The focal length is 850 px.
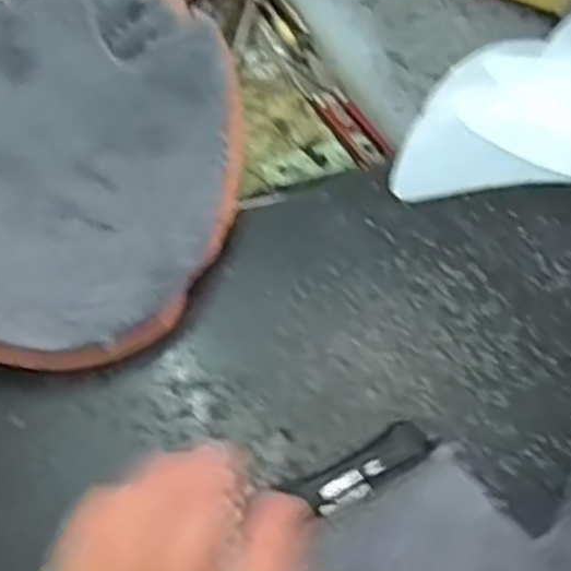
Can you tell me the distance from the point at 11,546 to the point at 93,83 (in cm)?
23.4

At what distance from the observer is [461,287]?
45.1 cm

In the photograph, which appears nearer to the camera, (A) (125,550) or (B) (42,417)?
(A) (125,550)

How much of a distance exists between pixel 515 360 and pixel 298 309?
10.7cm

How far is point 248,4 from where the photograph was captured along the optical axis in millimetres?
582

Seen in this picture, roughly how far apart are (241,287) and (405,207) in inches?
4.13

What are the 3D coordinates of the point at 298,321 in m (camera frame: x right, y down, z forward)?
(0.006, 0.016, 0.433)

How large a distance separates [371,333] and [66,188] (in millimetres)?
168

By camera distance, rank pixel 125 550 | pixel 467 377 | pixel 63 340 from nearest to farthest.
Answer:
pixel 125 550 → pixel 63 340 → pixel 467 377

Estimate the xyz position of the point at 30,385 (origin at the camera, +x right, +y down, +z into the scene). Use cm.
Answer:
(-12.0, 4.6, 39.9)

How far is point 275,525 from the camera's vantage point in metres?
0.31

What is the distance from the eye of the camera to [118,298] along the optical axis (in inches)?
15.62

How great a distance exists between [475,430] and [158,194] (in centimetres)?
18.4

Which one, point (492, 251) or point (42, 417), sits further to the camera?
point (492, 251)

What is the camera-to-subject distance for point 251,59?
56.5 centimetres

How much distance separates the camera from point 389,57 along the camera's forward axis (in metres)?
0.53

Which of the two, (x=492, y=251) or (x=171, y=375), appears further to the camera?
(x=492, y=251)

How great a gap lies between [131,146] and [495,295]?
20.2cm

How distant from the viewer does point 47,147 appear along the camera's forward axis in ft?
1.43

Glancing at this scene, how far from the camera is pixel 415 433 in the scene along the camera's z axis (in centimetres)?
39.8

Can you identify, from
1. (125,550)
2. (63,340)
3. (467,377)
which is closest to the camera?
(125,550)

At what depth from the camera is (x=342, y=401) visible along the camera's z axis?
1.365 feet

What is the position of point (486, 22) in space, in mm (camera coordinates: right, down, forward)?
(132, -174, 554)
